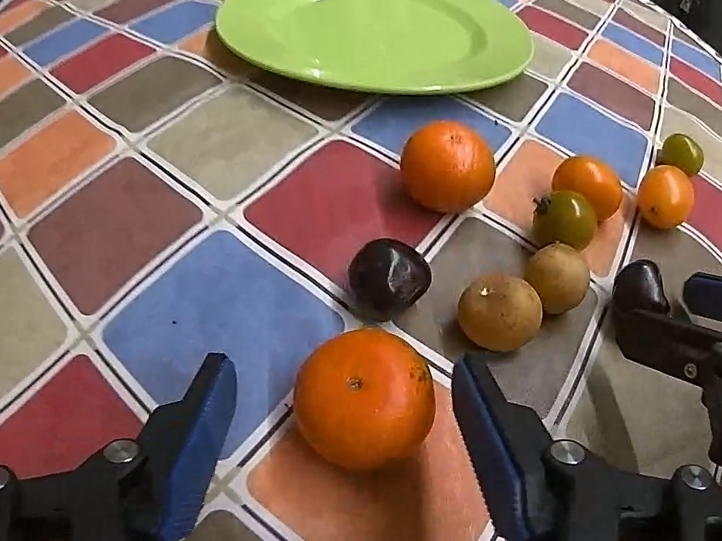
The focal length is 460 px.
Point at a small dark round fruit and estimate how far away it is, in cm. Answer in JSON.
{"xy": [388, 272], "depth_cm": 15.3}
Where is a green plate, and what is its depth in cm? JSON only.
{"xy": [354, 27], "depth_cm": 30.2}
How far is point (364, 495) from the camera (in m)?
0.12
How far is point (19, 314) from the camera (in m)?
0.15
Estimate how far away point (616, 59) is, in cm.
32.9
